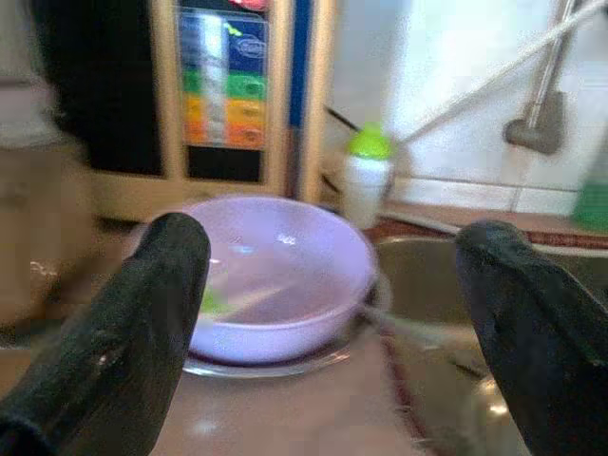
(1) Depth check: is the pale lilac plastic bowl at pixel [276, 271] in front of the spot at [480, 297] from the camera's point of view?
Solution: No.
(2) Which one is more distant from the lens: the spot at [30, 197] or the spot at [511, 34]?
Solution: The spot at [511, 34].
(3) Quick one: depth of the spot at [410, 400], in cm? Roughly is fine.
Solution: 22 centimeters.
